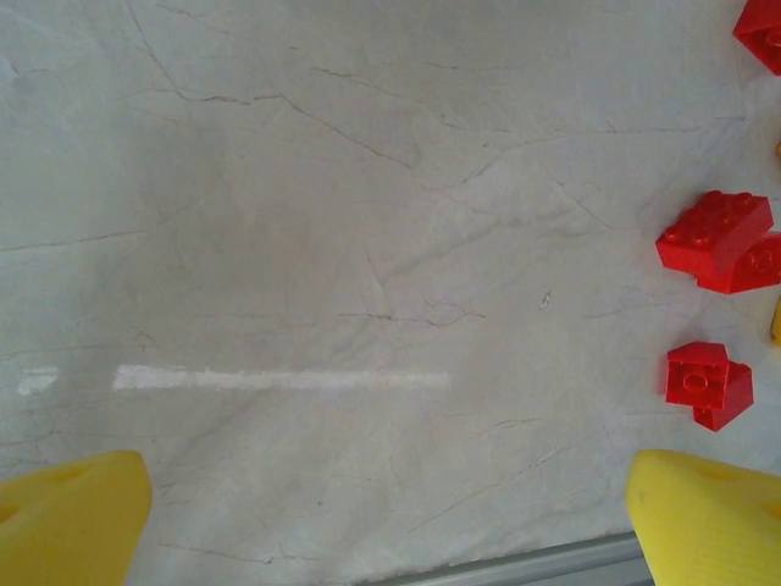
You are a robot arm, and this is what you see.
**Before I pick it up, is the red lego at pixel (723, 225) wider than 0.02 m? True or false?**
true

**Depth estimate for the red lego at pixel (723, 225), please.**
Looks like 0.251 m.

